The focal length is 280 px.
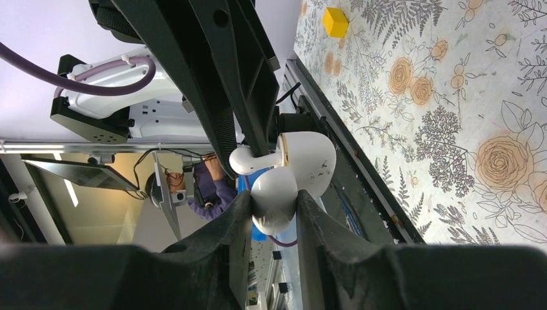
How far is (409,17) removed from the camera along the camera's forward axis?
293mm

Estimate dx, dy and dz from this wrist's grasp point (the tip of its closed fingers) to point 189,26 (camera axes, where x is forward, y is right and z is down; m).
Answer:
(0.015, -0.051, -0.096)

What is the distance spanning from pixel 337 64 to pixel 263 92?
0.322 metres

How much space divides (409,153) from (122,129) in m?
0.417

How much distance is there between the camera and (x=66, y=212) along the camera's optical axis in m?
3.076

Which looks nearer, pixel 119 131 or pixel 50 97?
pixel 119 131

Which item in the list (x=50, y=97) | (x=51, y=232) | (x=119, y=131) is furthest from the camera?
(x=51, y=232)

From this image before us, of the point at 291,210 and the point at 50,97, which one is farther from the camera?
the point at 50,97

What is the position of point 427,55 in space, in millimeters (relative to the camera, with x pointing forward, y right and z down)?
(268, 147, -99)

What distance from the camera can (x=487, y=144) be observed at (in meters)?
0.209

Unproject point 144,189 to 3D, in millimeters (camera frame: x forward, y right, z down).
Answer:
(992, -471, 112)

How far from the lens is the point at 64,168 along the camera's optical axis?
2.796ft

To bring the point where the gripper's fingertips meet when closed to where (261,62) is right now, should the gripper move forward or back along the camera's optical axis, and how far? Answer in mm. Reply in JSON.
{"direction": "forward", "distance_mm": 34}

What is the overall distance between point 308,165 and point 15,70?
36.13 inches

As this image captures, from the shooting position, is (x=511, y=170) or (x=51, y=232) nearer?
(x=511, y=170)

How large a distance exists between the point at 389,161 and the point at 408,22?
153mm

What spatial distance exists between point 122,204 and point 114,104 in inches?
137.45

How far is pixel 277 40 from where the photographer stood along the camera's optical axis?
0.760 m

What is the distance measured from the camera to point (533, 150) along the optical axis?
7.02 inches

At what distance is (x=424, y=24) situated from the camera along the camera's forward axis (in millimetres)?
272

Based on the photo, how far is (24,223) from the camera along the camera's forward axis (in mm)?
2661

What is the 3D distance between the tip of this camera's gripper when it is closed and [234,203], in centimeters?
3.7

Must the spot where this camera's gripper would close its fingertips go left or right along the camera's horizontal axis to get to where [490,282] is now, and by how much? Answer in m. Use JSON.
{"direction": "right", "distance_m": 0.024}

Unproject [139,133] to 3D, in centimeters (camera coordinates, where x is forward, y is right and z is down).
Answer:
(46.4, -22.8, -4.1)

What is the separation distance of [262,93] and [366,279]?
0.163m

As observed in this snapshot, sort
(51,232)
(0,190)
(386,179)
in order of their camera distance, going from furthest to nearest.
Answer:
1. (51,232)
2. (0,190)
3. (386,179)

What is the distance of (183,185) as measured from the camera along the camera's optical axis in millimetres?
1008
